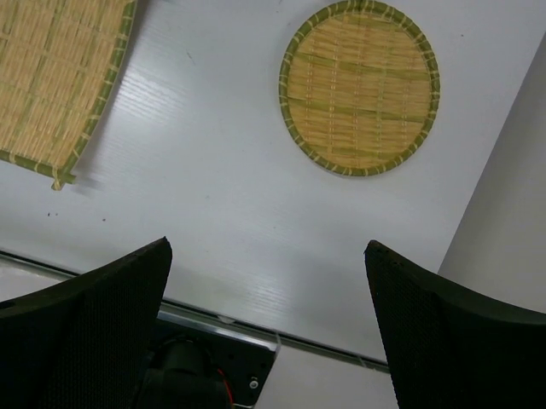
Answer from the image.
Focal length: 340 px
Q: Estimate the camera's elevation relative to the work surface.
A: About 35.8cm.
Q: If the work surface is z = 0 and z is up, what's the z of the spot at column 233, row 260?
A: About 0.0cm.
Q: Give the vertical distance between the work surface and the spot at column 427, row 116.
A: About 1.8cm.
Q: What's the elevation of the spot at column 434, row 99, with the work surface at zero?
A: About 1.9cm.
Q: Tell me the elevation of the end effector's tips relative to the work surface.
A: About 21.6cm.
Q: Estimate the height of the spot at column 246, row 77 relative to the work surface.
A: About 0.0cm.
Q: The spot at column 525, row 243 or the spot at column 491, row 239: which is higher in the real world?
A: The spot at column 525, row 243.
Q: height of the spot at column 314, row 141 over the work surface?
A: About 1.5cm.
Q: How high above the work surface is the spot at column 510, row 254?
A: About 5.2cm.
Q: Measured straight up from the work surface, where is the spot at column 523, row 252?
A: About 6.4cm.
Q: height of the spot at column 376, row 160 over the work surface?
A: About 1.6cm.
